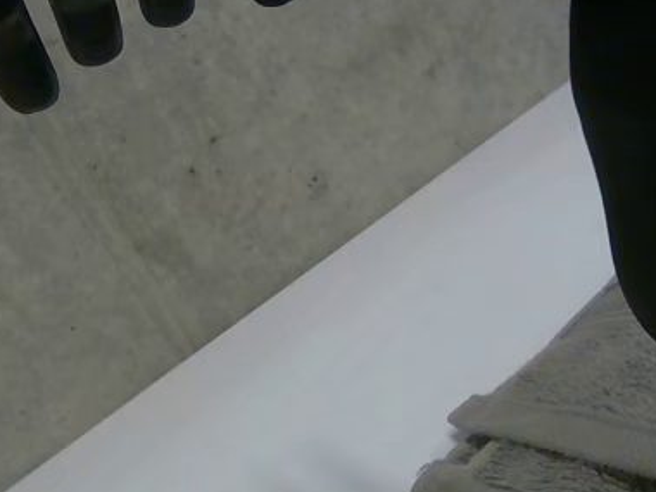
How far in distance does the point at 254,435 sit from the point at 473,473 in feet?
0.578

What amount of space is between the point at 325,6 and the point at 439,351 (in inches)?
18.95

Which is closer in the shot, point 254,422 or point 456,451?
point 456,451

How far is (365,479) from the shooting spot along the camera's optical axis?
12.30 inches

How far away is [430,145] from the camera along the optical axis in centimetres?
80.1

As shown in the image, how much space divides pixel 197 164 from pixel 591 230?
0.387m

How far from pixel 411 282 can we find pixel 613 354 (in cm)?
22.5

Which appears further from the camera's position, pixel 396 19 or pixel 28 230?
pixel 396 19

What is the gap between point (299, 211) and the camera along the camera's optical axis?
0.723m

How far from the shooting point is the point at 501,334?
1.215 ft

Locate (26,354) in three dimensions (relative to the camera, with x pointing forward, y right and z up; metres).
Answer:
(0.595, -0.272, -0.098)

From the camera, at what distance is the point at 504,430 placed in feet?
0.945

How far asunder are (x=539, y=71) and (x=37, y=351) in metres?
0.680

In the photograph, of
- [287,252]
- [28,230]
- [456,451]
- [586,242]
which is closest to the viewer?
[456,451]

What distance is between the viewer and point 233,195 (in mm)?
689

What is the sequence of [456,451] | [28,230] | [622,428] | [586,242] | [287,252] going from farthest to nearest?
[287,252], [28,230], [586,242], [456,451], [622,428]

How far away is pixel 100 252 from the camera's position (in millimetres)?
627

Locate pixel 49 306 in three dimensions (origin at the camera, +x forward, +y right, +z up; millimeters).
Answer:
(605, -255, -55)

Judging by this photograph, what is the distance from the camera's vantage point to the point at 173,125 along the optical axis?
66.1cm

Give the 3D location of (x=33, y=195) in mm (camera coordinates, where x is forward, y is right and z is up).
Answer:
(601, -267, 45)

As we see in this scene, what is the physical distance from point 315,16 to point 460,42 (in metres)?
0.193

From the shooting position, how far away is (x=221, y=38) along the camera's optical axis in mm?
686

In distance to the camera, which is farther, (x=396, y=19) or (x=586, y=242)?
(x=396, y=19)
